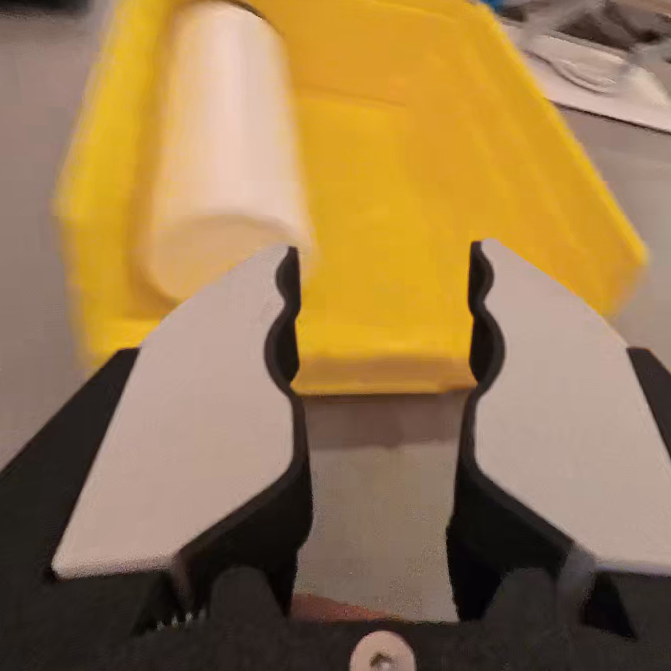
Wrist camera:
The point at (163, 605) appears at a camera distance of 7 centimeters.
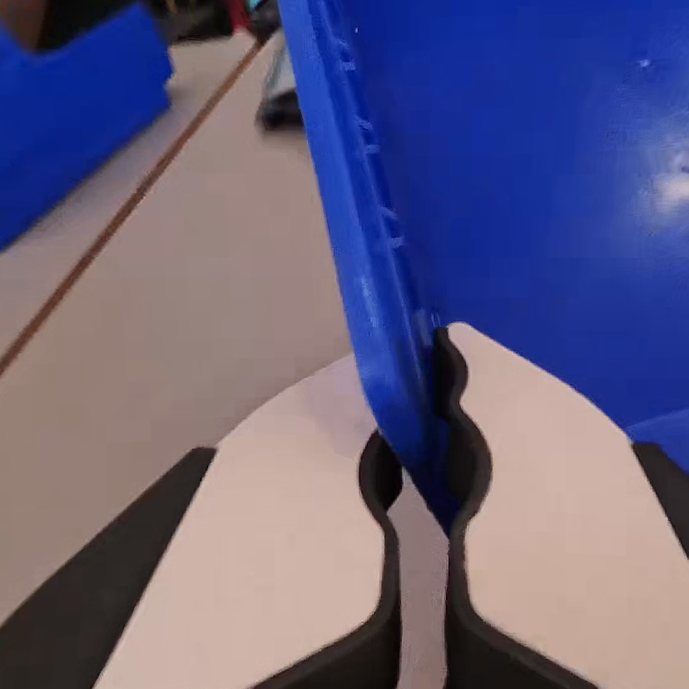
The point at (422, 228) appears at a camera distance of 22 centimeters.
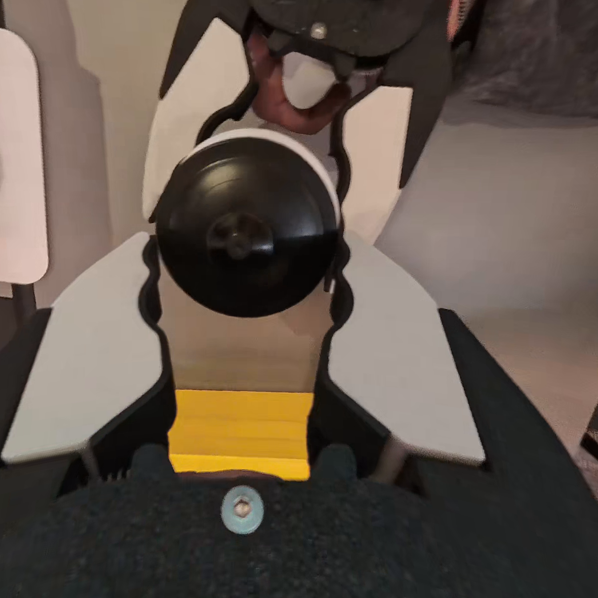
The point at (229, 444) appears at a camera distance of 31 centimeters.
